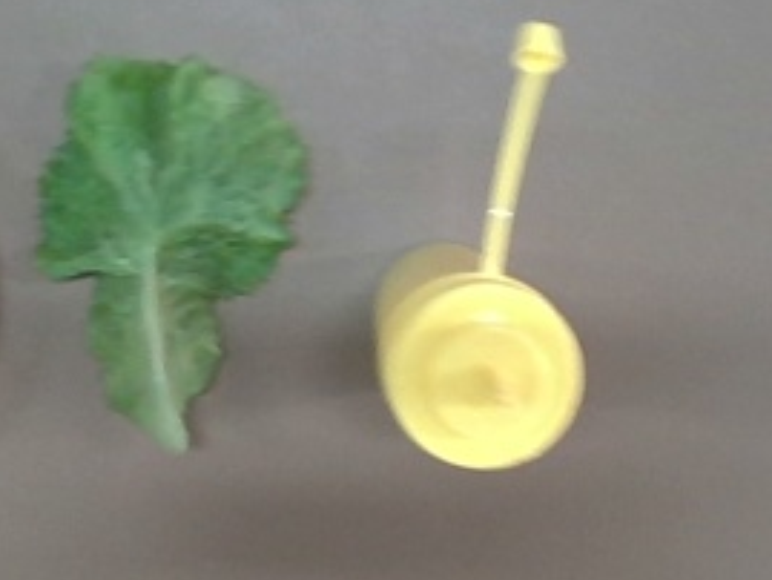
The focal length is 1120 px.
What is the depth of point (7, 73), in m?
0.504
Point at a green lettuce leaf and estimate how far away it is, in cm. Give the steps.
Pixel: (176, 179)
Edges: (91, 340), (227, 75)
Size in pixels = √((227 − 91)² + (340 − 75)²) = 298 px
True size ≈ 13.6 cm
Distance from the camera = focal length × true size ÷ size in pixels = 1120 × 13.6 ÷ 298 = 51.1 cm
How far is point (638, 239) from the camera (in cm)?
51.0
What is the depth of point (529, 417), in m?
0.352
